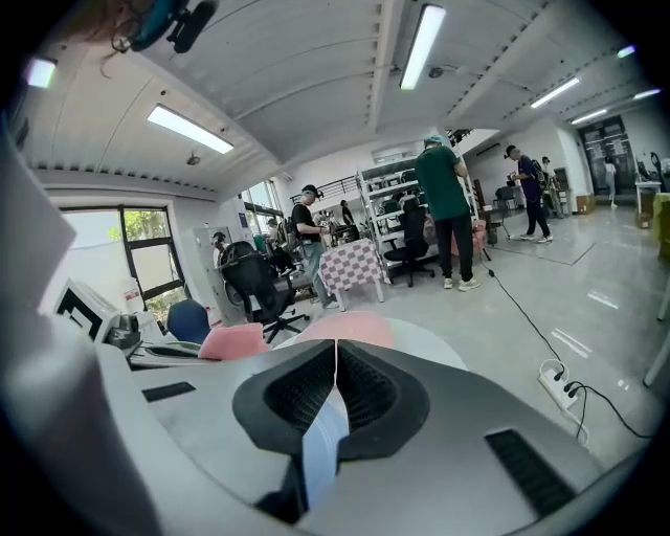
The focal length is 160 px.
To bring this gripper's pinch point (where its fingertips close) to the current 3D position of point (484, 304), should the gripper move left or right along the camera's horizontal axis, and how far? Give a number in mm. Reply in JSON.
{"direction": "right", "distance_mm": 1345}

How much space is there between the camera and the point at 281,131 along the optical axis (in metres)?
2.13

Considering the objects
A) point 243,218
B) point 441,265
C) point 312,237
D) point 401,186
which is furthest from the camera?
point 243,218

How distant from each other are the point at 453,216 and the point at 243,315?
11.843 ft

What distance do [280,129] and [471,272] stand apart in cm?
339.1

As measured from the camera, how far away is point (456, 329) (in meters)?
1.04

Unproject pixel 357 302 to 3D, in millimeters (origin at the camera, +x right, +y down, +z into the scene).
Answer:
(271, 502, 2087)

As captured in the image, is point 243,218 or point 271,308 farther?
point 243,218

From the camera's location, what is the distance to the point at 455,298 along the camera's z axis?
1383 mm

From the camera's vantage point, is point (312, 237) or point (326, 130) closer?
point (312, 237)

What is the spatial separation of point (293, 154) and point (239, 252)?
2647mm

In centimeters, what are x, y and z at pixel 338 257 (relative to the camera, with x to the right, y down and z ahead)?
(1.6, -8.6, 179.2)

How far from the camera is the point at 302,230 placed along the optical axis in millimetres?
1904

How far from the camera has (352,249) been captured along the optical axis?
176.1cm

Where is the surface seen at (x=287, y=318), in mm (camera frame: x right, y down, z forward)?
(-669, 727, 2020)

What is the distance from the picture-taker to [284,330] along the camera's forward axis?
1.84m

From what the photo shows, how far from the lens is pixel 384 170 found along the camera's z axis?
8.354 feet

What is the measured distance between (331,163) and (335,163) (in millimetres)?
206

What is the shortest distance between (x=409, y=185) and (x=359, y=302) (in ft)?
6.82

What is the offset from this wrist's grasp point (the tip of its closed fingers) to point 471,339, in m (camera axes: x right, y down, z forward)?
(0.975, 0.489, 0.776)

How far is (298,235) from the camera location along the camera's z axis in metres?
1.97

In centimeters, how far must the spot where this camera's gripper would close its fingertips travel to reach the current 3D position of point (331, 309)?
207.3

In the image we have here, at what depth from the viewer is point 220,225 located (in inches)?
131.33

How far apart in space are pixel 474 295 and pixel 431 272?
0.75m

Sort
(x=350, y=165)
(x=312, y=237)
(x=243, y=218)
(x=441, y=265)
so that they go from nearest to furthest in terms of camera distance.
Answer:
(x=441, y=265) → (x=312, y=237) → (x=243, y=218) → (x=350, y=165)

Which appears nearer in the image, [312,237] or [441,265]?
[441,265]

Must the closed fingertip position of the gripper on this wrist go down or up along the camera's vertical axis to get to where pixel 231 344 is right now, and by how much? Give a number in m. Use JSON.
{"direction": "down", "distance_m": 0.045}
